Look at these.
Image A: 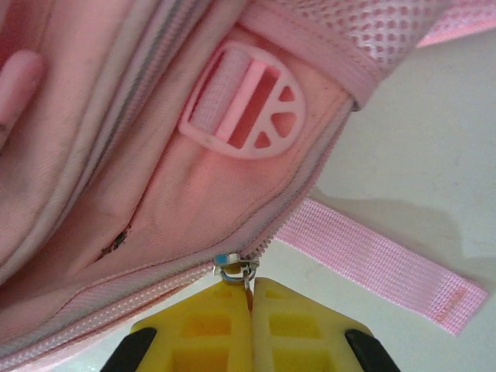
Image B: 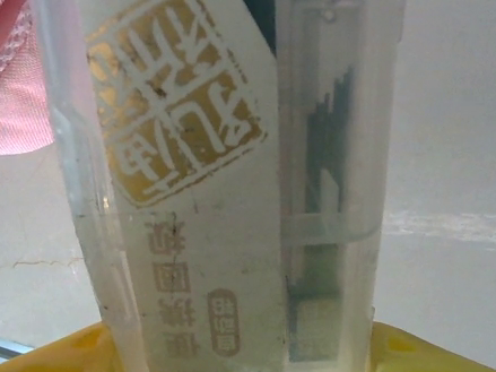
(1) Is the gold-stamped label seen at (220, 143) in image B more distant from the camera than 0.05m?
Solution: Yes.
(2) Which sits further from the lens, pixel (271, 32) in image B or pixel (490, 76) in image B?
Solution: Pixel (490, 76) in image B.
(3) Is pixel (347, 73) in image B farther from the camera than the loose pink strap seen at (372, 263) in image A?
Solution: No.
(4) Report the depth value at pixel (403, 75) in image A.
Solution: 0.130m.
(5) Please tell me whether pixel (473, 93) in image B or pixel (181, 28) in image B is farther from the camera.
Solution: Pixel (473, 93) in image B.
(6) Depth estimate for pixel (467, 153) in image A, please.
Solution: 0.130m.
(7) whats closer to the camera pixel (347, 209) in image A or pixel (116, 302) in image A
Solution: Pixel (116, 302) in image A.
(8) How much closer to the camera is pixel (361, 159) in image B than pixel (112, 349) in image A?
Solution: 0.104m.
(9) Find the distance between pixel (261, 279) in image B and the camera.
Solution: 0.077m.
